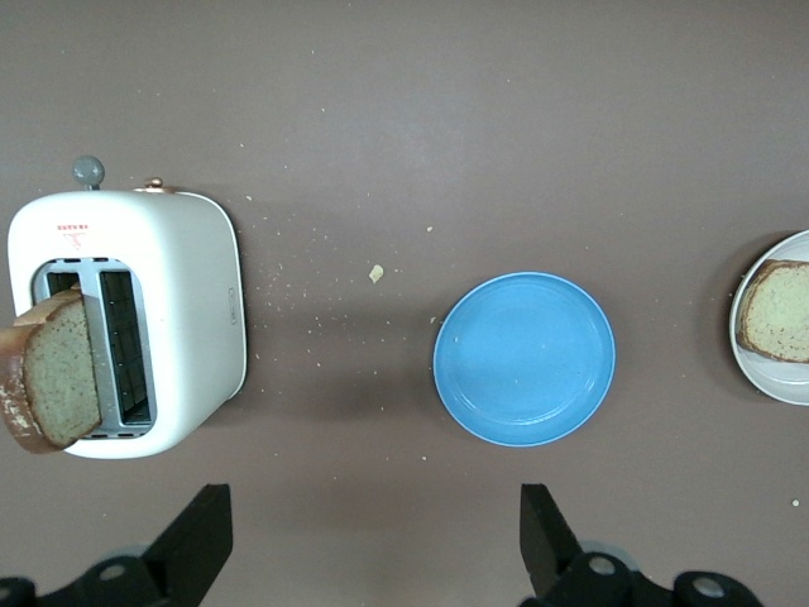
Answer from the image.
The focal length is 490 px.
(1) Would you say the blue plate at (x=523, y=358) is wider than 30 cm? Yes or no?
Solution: no
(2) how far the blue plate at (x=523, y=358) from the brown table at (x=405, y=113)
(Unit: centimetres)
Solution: Straight line: 29.6 cm.
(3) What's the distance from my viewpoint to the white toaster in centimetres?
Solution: Around 41.4 cm.
